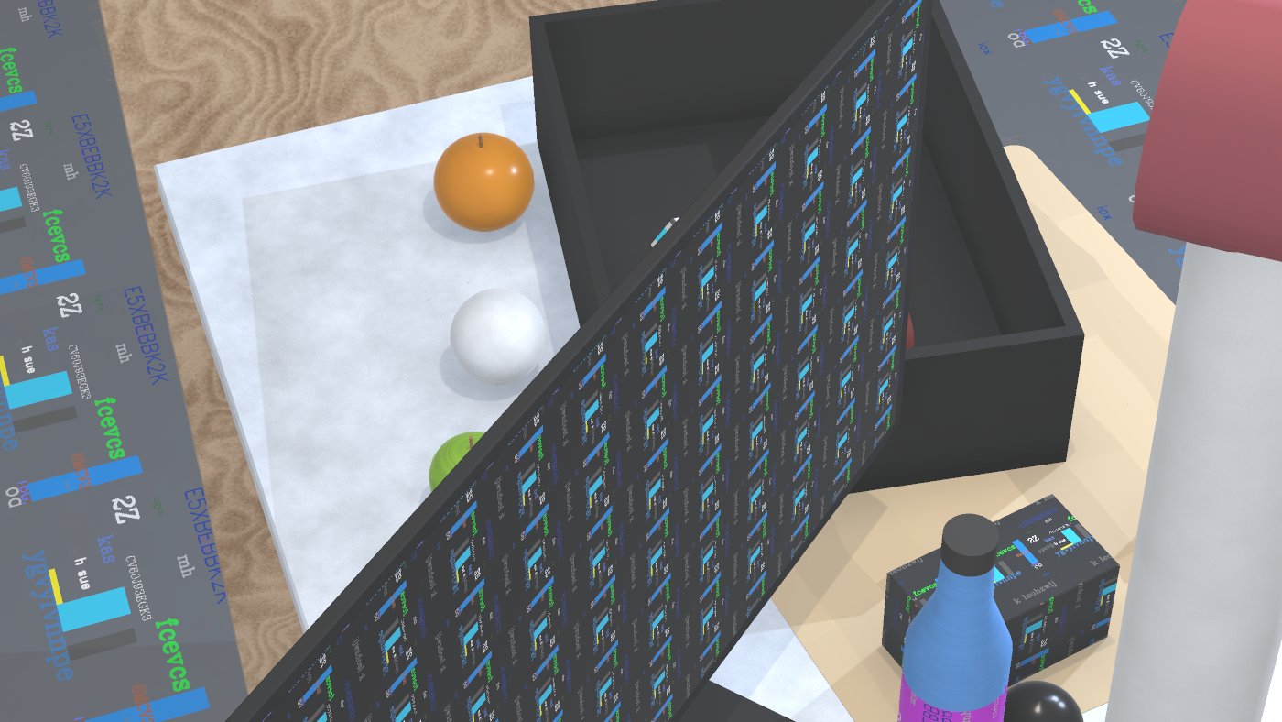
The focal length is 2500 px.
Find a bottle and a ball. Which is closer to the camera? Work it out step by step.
Bottle: at (959, 635), depth ≈ 136.5 cm
Ball: at (497, 336), depth ≈ 169.6 cm
Compare the depths: 136.5 < 169.6
Closer to the camera: bottle
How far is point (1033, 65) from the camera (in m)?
3.390
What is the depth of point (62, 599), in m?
2.764
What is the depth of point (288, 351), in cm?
177.1
